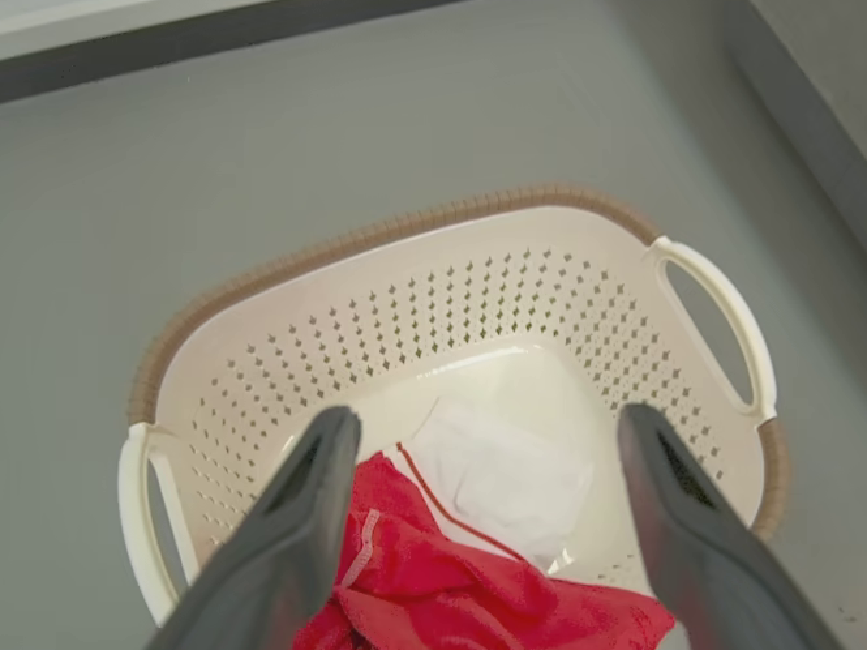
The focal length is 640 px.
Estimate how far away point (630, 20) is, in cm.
62.9
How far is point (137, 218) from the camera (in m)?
0.50
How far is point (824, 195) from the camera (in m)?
0.57
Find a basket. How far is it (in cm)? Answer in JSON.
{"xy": [493, 302], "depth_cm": 43.9}
